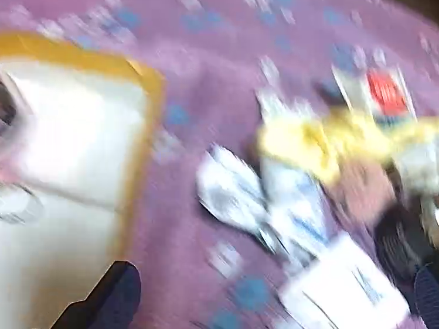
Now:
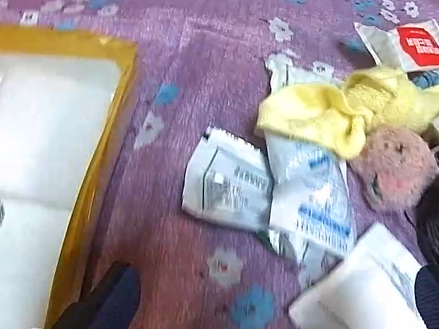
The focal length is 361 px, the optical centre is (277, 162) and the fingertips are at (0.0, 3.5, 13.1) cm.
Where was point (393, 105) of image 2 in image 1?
[360, 141]
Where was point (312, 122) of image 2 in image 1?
[296, 148]
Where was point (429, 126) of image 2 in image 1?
[389, 159]
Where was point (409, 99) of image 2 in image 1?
[373, 137]
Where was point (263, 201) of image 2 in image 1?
[260, 208]
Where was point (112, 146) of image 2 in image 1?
[145, 156]
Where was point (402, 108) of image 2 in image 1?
[367, 144]
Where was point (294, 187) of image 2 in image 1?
[285, 199]
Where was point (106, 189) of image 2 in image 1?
[135, 191]
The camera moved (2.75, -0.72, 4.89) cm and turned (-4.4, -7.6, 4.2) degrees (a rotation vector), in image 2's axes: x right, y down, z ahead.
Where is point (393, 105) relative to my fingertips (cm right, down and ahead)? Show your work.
Same point in image 1: (360, 141)
Lens distortion: too large to triangulate
Estimated depth ≈ 21.8 cm
Right of the camera ≈ 7.3 cm
Down from the camera ≈ -3.6 cm
Offset = (right, down, depth) − fingertips = (7.3, -3.6, 21.8) − (0.0, 3.5, 13.1) = (7.3, -7.1, 8.7) cm
Would closing now pinch that exact spot? no
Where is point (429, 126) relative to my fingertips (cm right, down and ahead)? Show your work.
Same point in image 1: (389, 159)
Lens distortion: too large to triangulate
Estimated depth ≈ 22.3 cm
Right of the camera ≈ 10.1 cm
Down from the camera ≈ -2.4 cm
Offset = (right, down, depth) − fingertips = (10.1, -2.4, 22.3) − (0.0, 3.5, 13.1) = (10.1, -5.9, 9.2) cm
Would closing now pinch that exact spot? no
